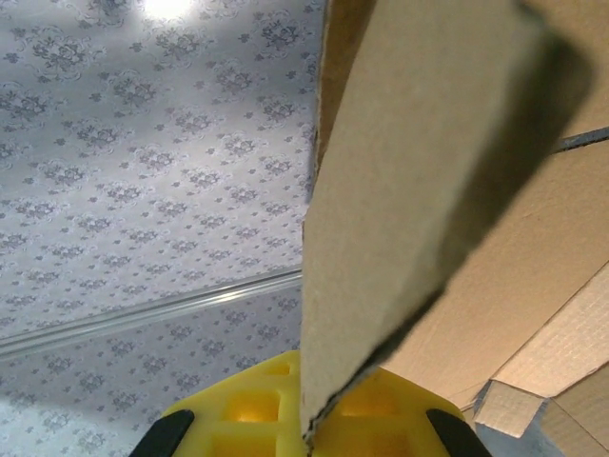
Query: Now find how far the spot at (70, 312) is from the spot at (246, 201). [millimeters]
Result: 472 mm or so.
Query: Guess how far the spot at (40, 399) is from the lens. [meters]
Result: I'd say 0.76 m.
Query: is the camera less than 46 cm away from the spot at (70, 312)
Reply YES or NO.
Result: NO
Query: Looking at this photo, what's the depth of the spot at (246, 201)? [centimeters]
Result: 71 cm, roughly.
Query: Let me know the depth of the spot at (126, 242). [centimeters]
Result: It's 69 cm away.
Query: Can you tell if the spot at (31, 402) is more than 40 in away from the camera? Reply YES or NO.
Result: NO
